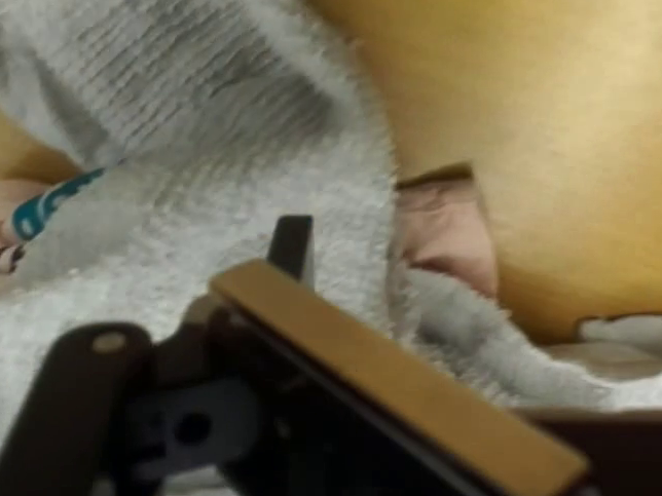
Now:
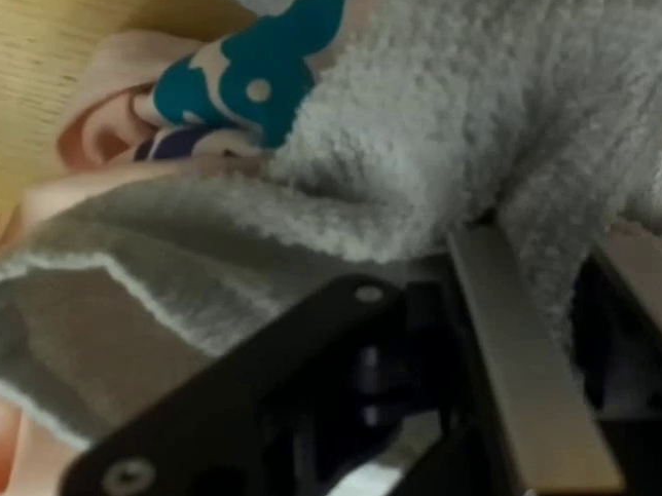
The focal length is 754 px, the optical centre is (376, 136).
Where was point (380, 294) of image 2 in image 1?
on the gripper
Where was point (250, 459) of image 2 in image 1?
on the gripper
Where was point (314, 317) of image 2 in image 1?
on the gripper
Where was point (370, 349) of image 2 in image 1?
on the gripper
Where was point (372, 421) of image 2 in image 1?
on the gripper
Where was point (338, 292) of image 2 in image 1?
on the gripper
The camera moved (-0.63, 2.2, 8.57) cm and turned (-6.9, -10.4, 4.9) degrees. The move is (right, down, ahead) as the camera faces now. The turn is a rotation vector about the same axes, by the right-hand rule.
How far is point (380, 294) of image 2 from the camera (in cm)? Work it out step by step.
Match in image 1: it moves with the camera, so can't triangulate
Depth ≈ 11.8 cm
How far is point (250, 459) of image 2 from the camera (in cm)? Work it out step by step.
Match in image 1: it moves with the camera, so can't triangulate
Depth ≈ 8.4 cm
